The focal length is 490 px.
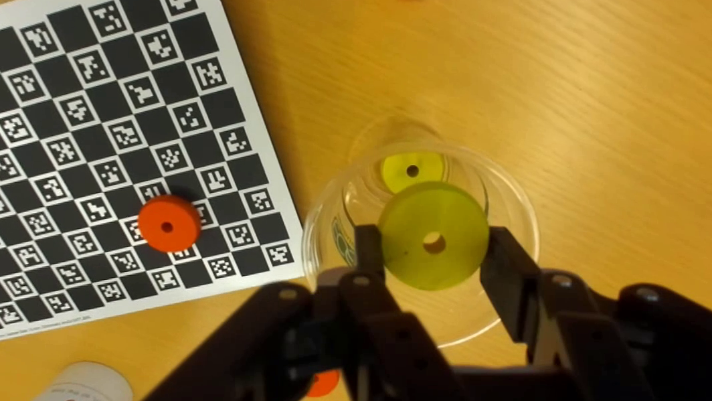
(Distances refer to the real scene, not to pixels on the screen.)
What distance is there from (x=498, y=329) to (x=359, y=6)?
232mm

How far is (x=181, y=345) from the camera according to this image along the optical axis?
35.7 centimetres

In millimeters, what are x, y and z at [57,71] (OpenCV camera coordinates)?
(-162, -70, 261)

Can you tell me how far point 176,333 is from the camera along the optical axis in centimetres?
35.3

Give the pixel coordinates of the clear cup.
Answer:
(505,204)

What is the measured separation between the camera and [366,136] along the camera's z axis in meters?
0.292

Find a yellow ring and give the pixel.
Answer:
(435,211)

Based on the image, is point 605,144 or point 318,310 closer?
point 318,310

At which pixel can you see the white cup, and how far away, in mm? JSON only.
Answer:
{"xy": [77, 399], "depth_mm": 331}

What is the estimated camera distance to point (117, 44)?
0.833 ft

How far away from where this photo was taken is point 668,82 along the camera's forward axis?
0.912 feet

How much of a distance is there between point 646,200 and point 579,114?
0.240 ft

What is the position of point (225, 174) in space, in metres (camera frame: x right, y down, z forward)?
(-0.077, -0.016, 0.289)

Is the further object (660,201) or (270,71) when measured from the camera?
(660,201)

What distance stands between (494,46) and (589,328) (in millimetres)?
205

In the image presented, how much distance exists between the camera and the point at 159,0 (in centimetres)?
24.4

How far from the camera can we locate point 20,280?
0.325 m

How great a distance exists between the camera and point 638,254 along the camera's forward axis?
32.0cm

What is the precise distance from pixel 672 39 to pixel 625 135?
5.5 centimetres

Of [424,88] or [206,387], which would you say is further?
[424,88]
